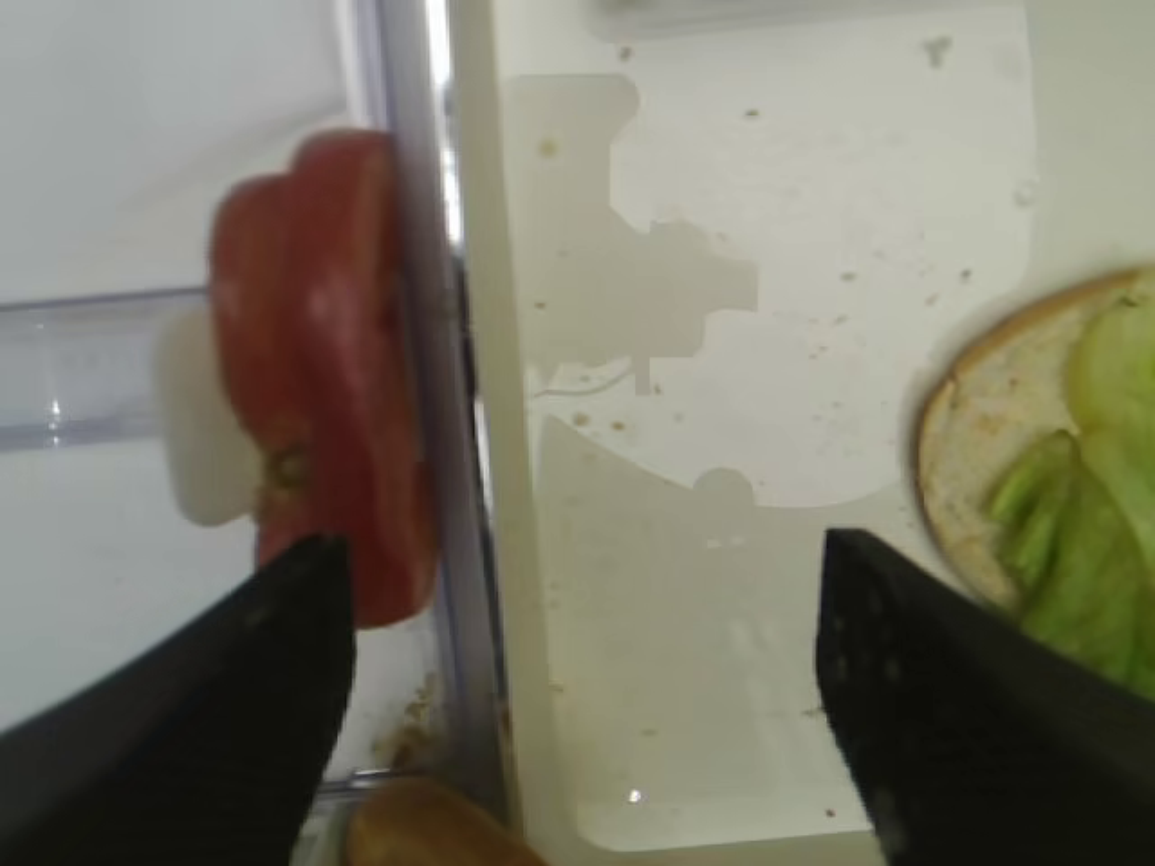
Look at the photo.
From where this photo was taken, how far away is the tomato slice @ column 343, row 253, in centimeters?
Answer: The depth is 14.0 centimeters.
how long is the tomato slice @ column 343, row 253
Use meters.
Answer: Somewhere around 0.086 meters.
